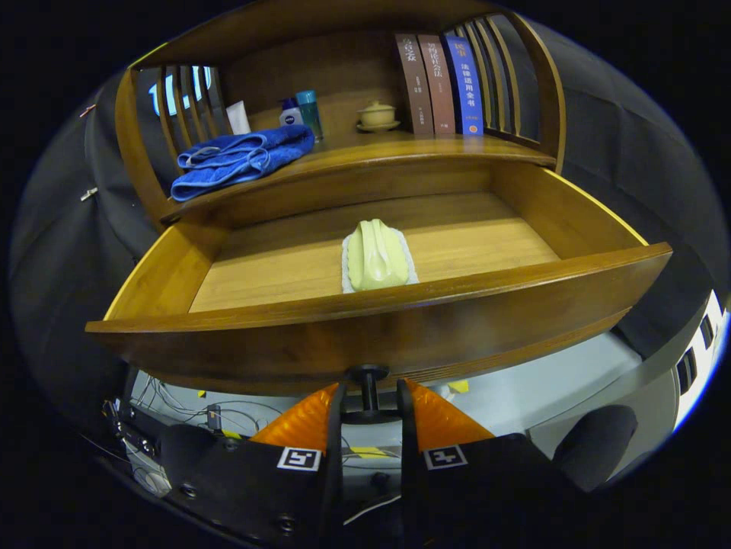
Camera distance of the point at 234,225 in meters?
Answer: 0.40
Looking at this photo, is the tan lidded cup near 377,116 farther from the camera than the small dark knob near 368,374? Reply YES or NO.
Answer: YES
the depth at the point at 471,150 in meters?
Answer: 0.24
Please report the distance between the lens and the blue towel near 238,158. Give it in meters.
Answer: 0.25
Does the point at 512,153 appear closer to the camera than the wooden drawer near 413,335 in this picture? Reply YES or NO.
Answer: NO
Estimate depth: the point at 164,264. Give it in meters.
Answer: 0.23
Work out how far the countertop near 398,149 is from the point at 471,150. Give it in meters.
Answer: 0.09
